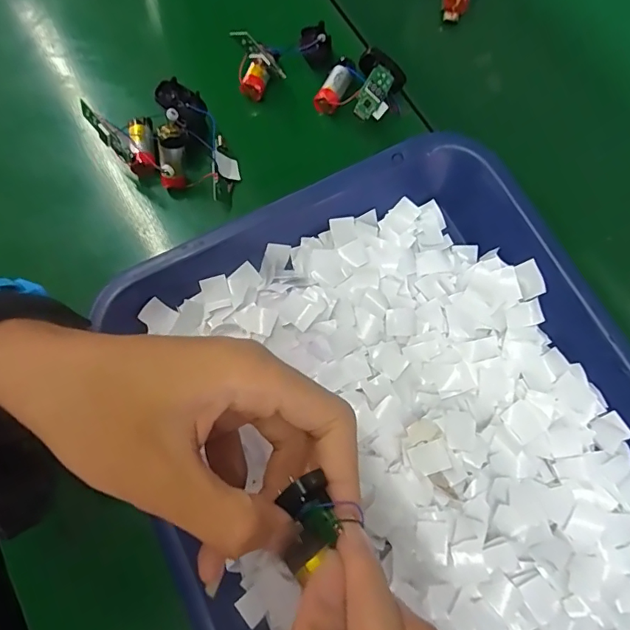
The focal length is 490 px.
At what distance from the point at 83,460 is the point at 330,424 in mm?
87

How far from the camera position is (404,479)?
0.251 m

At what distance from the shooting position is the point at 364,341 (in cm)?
27.1

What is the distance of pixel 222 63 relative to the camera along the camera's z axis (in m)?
0.504

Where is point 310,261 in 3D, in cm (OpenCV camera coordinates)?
(-0.2, -3.1, 28.2)

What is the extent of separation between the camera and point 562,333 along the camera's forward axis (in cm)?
26.5

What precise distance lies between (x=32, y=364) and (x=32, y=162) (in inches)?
8.39

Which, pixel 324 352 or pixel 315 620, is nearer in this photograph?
pixel 315 620

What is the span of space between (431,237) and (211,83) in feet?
1.109

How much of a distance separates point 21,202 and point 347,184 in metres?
0.220

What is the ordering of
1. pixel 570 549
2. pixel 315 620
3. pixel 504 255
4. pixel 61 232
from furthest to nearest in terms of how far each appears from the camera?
pixel 61 232 → pixel 504 255 → pixel 570 549 → pixel 315 620

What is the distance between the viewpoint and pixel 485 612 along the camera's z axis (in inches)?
9.32

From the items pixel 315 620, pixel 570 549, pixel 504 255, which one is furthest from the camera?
pixel 504 255

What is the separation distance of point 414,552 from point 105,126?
28.6 cm

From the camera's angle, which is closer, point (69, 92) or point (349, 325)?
point (349, 325)

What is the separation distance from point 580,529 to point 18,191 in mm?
391

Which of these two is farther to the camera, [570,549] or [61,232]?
[61,232]

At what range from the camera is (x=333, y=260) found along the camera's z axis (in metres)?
0.279

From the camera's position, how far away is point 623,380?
0.248 metres

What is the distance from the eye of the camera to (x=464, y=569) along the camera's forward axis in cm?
23.9

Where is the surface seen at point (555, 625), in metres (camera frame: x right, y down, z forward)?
(0.115, 0.148, 0.235)

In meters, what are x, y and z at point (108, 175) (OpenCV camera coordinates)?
(-0.137, -0.093, 0.317)

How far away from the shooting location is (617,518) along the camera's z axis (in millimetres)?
250
